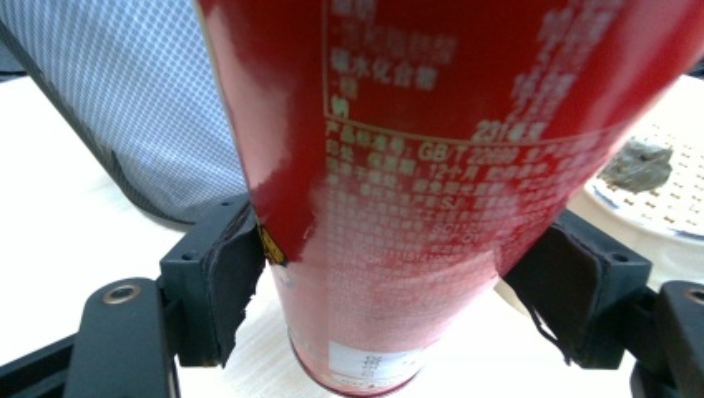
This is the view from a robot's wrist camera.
**Given point (293,165) and point (37,267), return the one closer to the camera. Tell me briefly.**
Point (293,165) is closer.

**Which one is more in the foreground, point (314,228) or point (160,136)? Tell me briefly.**
Should be point (314,228).

**is point (596,307) closer than 5 centimetres to the camera
Write 1 for yes and 0 for no.**
0

**Checking: how far is point (527,329) from my camera right now? A rough figure will do. Tell me briefly.**
Estimated at 26 centimetres.

